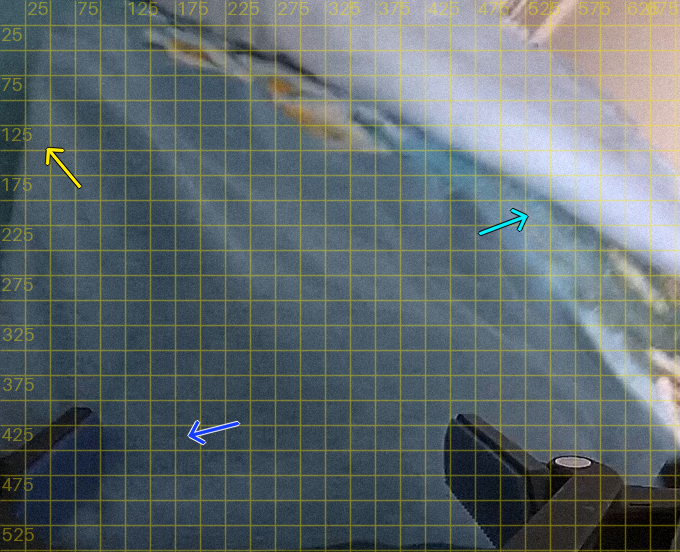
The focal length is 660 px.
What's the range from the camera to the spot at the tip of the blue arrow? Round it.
15 cm

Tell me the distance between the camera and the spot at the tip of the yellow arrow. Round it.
19 cm

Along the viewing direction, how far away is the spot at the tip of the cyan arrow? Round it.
51 cm

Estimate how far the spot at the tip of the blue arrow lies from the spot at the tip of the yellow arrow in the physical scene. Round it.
10 cm

